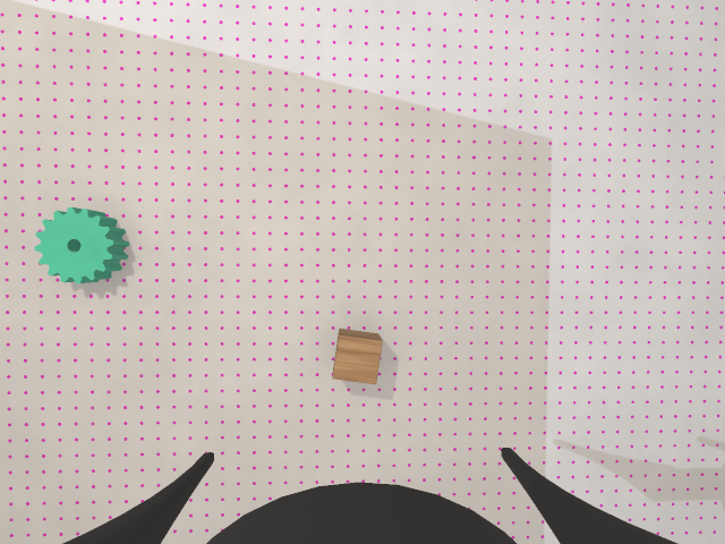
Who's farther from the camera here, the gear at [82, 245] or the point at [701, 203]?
the point at [701, 203]
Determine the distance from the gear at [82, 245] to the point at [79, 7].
18.0cm
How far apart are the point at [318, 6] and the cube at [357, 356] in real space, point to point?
26.7cm
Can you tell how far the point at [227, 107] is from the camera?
32.1cm
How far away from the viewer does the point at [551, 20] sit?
33.2cm
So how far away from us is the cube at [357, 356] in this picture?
30.0cm
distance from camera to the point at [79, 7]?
31.4cm
